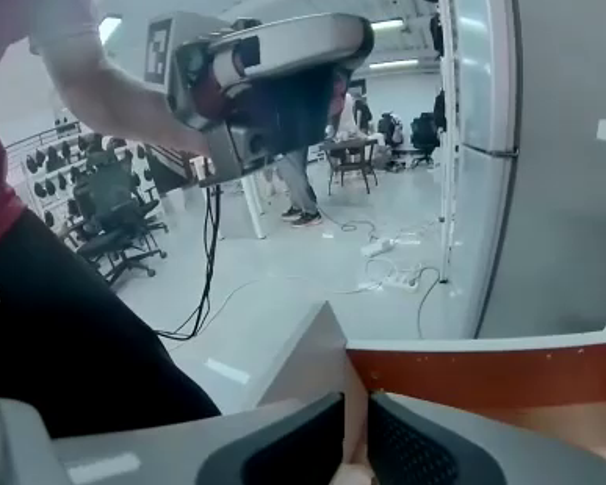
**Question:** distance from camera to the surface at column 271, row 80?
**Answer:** Depth: 6.1 inches.

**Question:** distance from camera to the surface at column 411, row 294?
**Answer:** Depth: 40.6 inches.

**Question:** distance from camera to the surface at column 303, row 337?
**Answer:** Depth: 6.8 inches.

